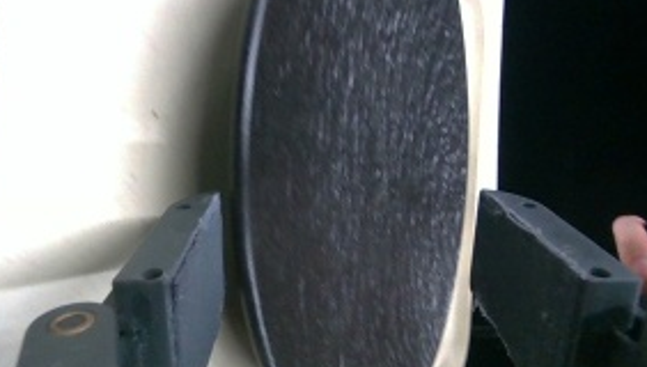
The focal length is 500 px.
Operator: Would you say the spot at pixel column 489, row 161 or the spot at pixel column 462, row 177 is farther from the camera?
Robot: spot at pixel column 489, row 161
Operator: Let me check the distance from the spot at pixel column 92, row 76 to the plate near column 352, row 180. Measure in inches.
Robot: 4.1
Operator: Given the plate near column 352, row 180 and the spot at pixel column 446, row 297, return the one closer to the camera.
Robot: plate near column 352, row 180
Operator: Which has the lower depth value, the spot at pixel column 586, row 92 or the spot at pixel column 203, row 35?
Robot: spot at pixel column 203, row 35
Operator: From where this photo was taken, how far away is the spot at pixel column 622, row 232 in inches?
Robot: 11.9
Operator: Taking depth into account, what's the distance between the spot at pixel column 586, row 92 and the spot at pixel column 203, row 35 in inches?
Robot: 38.8
Operator: How far does the camera sit from the spot at pixel column 92, row 76 in inches?
Robot: 3.9
Operator: In the actual world, the spot at pixel column 446, row 297 is how far from the spot at pixel column 462, row 177 in inches?
Robot: 2.7
